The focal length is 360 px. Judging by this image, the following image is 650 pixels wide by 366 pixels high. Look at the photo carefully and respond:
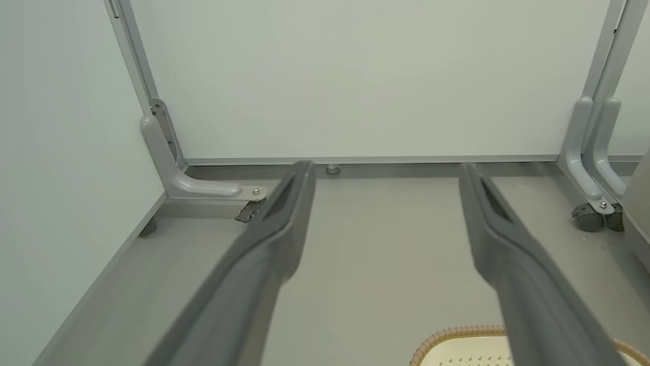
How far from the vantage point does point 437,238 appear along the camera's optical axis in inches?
30.00

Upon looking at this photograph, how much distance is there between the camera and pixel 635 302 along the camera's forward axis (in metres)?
0.586

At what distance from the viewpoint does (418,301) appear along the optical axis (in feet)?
2.141

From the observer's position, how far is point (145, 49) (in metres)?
0.779

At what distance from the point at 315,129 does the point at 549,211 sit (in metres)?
0.580

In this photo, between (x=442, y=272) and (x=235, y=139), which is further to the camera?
(x=235, y=139)

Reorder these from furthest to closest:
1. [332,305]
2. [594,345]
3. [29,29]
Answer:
[332,305] → [29,29] → [594,345]

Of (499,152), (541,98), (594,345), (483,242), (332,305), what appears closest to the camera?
(594,345)

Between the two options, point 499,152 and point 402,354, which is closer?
point 402,354

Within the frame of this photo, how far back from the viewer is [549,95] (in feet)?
2.457

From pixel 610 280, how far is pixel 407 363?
427 mm

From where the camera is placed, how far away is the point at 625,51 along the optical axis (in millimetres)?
672

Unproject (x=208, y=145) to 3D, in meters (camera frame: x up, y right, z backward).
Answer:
(0.092, -0.274, -0.909)

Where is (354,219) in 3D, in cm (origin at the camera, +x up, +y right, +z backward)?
(-8.2, 7.1, -83.7)

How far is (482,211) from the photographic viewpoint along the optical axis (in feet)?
0.283

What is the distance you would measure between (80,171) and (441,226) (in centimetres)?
66.9

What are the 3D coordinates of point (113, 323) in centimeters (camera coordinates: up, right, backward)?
(-24.3, -36.4, -69.2)

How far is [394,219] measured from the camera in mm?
824

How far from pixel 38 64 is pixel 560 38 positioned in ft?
2.957

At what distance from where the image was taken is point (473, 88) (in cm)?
75.9

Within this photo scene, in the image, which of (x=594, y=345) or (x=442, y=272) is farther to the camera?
(x=442, y=272)

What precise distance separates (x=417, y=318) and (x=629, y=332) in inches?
14.00

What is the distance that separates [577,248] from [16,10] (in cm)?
100.2
